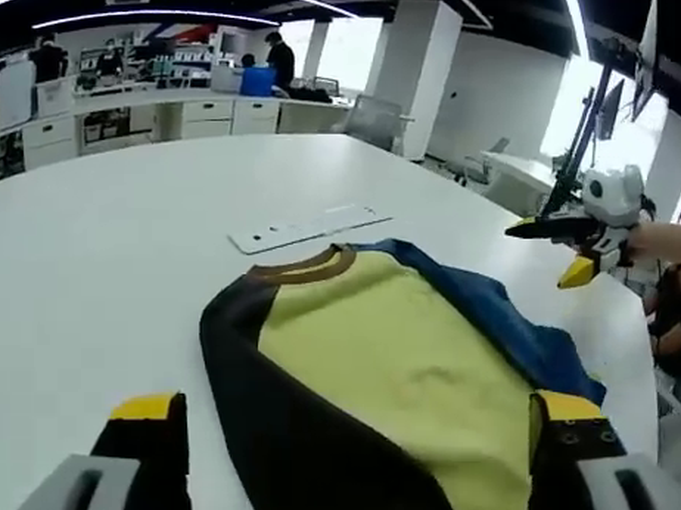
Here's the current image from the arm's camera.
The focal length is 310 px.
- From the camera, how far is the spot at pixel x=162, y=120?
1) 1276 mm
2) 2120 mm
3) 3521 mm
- 2)
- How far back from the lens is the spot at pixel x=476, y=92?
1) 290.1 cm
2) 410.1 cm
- 2)
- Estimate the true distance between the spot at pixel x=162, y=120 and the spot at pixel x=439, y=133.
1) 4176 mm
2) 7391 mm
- 1)
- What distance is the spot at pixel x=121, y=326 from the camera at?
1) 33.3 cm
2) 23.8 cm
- 2)
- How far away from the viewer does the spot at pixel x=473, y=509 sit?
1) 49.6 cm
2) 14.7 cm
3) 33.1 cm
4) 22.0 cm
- 2)
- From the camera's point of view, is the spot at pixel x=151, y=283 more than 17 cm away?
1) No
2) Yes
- 2)
